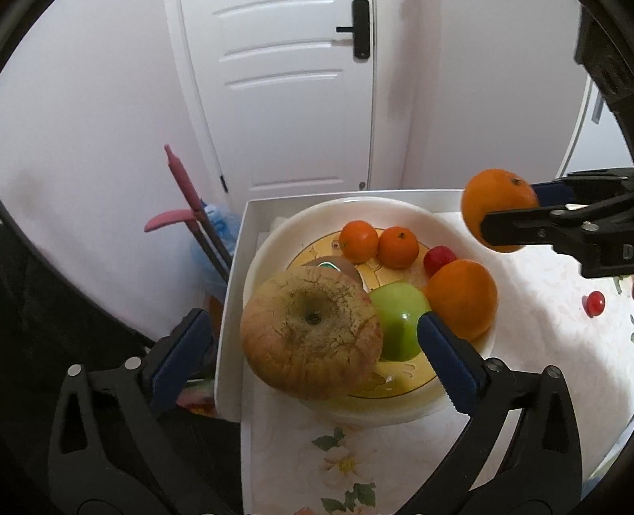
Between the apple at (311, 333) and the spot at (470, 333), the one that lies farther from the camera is the spot at (470, 333).
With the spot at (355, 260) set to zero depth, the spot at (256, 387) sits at -59mm.
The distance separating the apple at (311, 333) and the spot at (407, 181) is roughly 1271mm.
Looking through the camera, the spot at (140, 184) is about 588mm away.
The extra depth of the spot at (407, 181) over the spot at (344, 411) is 1072mm.
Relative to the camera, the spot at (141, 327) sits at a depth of 557mm.
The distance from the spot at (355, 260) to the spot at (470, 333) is 116mm.
